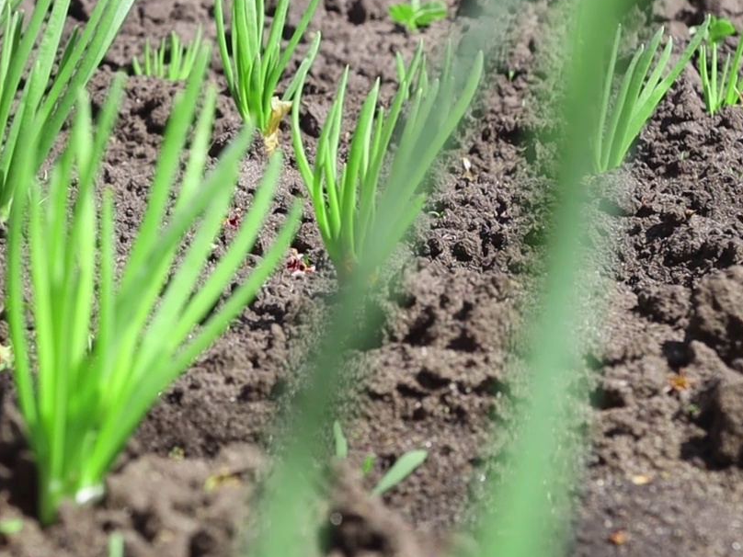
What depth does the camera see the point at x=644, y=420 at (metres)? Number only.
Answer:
0.852
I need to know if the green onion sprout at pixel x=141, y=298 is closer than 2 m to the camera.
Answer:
yes
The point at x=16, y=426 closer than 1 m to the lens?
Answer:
yes
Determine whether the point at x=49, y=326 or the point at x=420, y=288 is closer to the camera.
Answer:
point at x=49, y=326
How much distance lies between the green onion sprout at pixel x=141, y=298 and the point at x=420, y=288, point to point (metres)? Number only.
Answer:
0.215
